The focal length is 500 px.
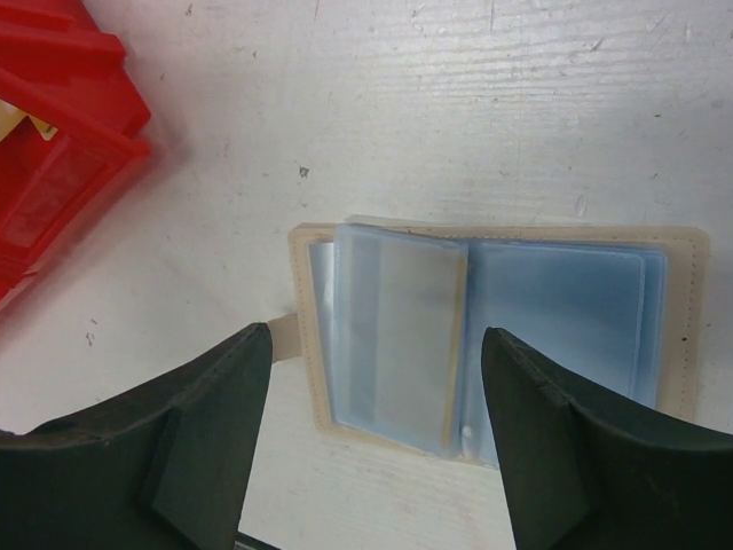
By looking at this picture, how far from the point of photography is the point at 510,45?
16.5 centimetres

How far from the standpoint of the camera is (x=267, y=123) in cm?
21.6

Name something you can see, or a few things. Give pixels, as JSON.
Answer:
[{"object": "long red tray", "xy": [17, 172]}]

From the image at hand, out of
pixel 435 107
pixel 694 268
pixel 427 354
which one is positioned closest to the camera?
pixel 694 268

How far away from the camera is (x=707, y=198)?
15.2cm

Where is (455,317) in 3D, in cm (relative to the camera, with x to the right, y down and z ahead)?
(3.5, 1.7, 19.3)

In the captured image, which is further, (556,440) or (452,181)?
(452,181)

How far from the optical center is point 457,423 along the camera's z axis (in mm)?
207

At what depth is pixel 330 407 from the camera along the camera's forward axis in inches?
9.36

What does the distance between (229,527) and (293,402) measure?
0.146 m

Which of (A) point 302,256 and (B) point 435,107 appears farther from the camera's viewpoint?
(A) point 302,256

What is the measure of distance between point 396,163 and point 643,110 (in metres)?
0.087

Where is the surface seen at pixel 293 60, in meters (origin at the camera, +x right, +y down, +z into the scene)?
(-0.029, -0.087, 0.202)

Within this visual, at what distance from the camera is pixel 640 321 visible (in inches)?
6.43

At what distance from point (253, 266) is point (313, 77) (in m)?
0.092

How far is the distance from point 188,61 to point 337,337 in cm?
14.1

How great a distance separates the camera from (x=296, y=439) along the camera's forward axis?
0.864 ft

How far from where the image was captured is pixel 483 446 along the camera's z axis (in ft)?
0.669
